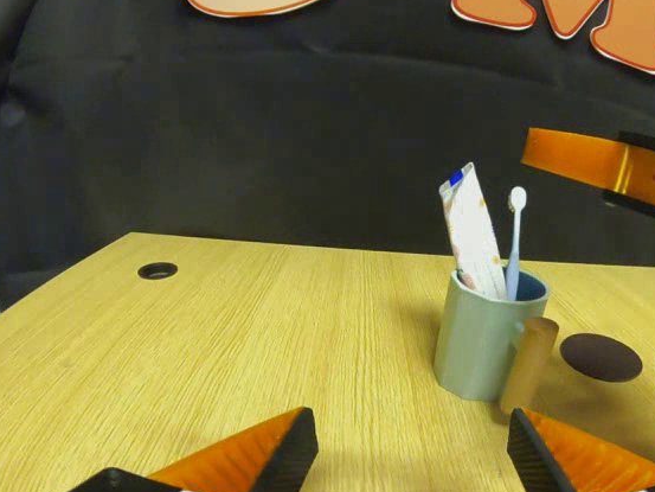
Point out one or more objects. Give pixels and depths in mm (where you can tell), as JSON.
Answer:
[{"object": "cup", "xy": [483, 338], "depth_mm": 239}, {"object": "bench", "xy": [146, 374], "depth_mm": 282}, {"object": "dark round coaster", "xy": [601, 357], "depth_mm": 290}, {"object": "toothbrush", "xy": [515, 237]}]

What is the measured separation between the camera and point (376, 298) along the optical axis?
1.427 feet

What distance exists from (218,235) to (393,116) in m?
0.33

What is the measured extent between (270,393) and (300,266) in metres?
0.26

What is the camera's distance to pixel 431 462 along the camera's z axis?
7.94 inches

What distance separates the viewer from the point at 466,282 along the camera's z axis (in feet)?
0.90

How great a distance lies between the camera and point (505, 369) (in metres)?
0.24

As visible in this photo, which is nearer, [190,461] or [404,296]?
[190,461]

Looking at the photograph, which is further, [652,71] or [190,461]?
[652,71]

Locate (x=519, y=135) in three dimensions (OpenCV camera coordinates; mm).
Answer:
(268, -183, 471)

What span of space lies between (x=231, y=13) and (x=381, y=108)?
0.890 ft

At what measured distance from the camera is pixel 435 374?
0.958 ft

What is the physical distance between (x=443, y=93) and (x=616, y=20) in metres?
0.33

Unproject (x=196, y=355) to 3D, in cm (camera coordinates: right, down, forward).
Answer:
(-12.2, 10.8, 31.5)

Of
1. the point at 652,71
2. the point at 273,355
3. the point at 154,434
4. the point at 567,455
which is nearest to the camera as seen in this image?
the point at 567,455

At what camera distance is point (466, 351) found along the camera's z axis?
25.2 centimetres

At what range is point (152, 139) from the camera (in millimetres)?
521

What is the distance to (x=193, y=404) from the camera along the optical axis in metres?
0.25
